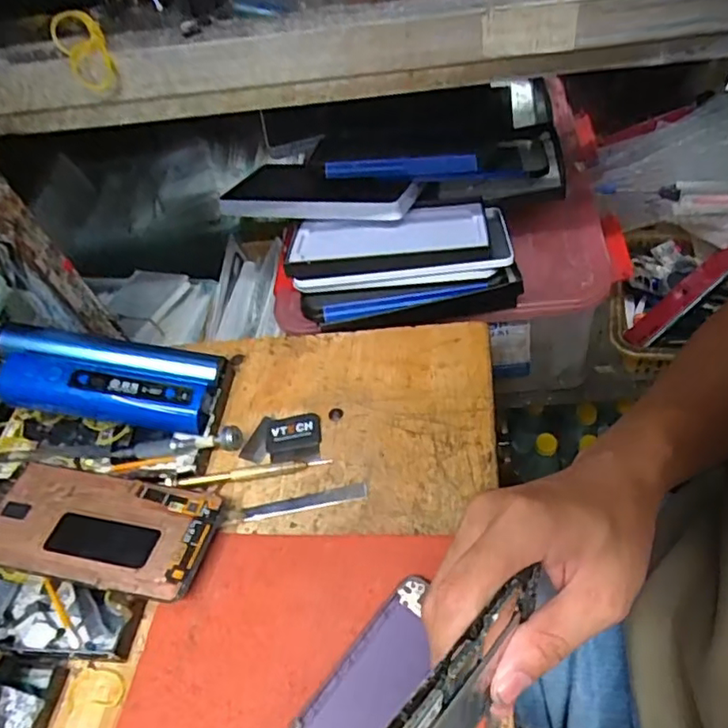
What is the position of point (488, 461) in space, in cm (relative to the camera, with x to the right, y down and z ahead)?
(8.6, 6.7, 39.7)

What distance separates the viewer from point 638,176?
1.911ft

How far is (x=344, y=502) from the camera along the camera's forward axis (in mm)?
404

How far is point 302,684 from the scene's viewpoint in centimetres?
33.4

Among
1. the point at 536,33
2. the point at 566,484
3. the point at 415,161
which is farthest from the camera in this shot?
the point at 415,161

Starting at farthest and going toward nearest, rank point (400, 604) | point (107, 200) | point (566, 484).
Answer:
point (107, 200)
point (400, 604)
point (566, 484)

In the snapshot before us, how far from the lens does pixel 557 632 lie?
0.794 ft

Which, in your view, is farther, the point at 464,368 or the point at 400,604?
the point at 464,368

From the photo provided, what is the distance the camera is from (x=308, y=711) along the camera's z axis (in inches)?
12.58

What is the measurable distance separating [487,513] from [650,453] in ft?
0.321

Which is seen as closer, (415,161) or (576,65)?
(576,65)

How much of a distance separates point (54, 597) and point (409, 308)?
0.315 m

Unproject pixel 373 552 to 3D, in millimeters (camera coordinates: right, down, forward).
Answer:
(8, 119, 372)

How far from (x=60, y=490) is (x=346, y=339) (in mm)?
224

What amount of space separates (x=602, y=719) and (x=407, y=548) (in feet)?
0.752

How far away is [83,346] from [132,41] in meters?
0.212

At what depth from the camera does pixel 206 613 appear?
37.2 centimetres

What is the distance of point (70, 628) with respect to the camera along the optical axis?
385mm

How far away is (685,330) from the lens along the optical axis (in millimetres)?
539

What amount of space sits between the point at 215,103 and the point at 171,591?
0.937 feet

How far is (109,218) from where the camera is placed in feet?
2.839

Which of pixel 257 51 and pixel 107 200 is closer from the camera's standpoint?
pixel 257 51

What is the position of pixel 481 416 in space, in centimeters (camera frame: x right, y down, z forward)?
(8.6, 3.8, 42.0)
